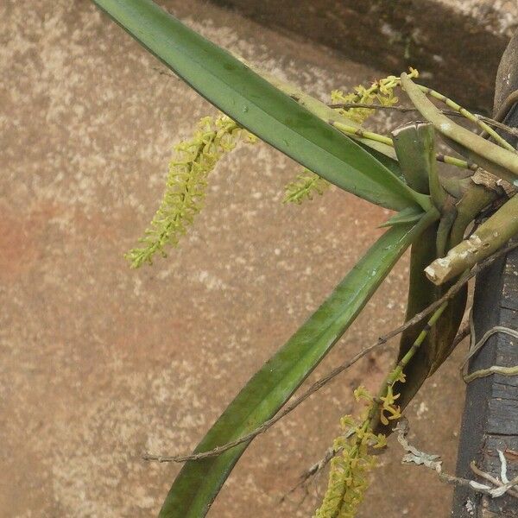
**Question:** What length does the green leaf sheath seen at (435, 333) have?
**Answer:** Looks like 130 millimeters.

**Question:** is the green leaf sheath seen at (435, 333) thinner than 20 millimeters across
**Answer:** No.

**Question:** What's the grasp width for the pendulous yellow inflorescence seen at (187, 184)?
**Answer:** Something like 26 millimeters.

